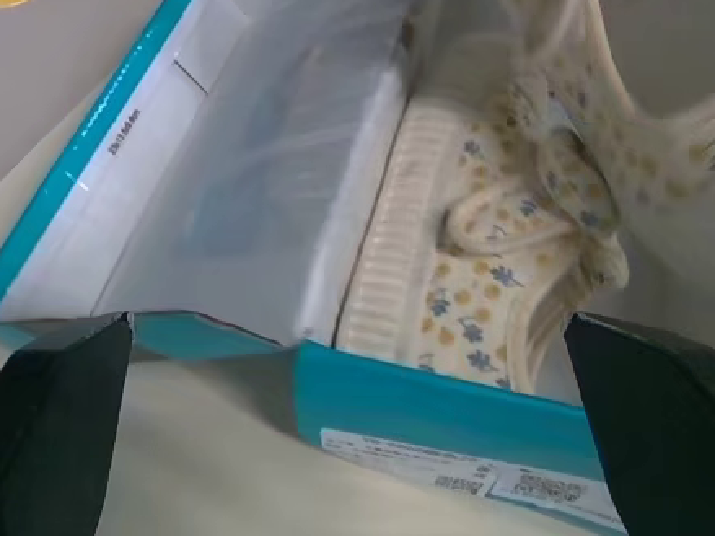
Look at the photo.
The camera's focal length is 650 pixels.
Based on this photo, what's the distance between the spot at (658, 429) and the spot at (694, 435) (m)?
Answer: 0.007 m
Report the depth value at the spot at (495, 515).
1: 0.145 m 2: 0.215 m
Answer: 2
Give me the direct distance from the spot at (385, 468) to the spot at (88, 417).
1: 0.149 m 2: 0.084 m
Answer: 1
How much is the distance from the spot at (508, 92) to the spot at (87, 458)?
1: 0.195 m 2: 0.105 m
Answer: 1
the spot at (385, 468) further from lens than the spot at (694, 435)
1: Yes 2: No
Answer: 1
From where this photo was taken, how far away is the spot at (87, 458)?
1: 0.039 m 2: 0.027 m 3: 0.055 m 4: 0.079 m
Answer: 4
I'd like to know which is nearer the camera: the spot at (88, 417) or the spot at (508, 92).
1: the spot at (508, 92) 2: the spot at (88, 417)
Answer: 2
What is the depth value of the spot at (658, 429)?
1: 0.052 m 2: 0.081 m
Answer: 2
